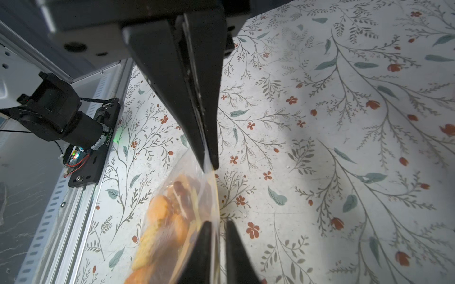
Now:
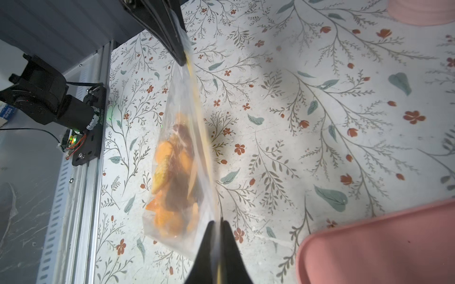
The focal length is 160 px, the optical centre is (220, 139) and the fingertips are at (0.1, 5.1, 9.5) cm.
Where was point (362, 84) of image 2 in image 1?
[418, 191]
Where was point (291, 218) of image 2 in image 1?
out of view
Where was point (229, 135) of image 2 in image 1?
[243, 206]
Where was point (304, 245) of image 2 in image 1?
out of view
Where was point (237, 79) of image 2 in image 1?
[260, 136]
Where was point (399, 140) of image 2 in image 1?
out of view
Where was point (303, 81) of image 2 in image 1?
[341, 163]
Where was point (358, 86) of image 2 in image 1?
[413, 194]
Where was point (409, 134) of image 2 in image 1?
out of view
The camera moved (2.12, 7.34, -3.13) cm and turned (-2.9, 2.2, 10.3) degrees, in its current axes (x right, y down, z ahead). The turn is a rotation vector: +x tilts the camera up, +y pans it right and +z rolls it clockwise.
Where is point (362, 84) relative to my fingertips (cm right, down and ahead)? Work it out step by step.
Match in image 1: (418, 191)
Lens distortion: small, but non-square pixels can throw off triangulation
Depth by eye ≈ 20.9 cm
Right of the camera ≈ 18.6 cm
Down from the camera ≈ -6.8 cm
Offset = (right, down, depth) - fingertips = (18.6, -6.8, 20.9) - (0.1, 5.1, 9.5) = (18.5, -11.9, 11.4) cm
Would closing now pinch that exact spot? no
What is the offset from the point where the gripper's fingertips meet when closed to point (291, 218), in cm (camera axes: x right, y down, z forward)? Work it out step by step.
Match in image 1: out of view, so can't triangulate
Depth by eye ≈ 18.2 cm
Right of the camera ≈ 8.1 cm
Down from the camera ≈ 8.4 cm
Offset = (right, down, depth) - fingertips = (8.1, 8.4, 18.2) - (0.1, 5.1, 9.5) = (8.0, 3.3, 8.7) cm
Would closing now pinch that exact spot? no
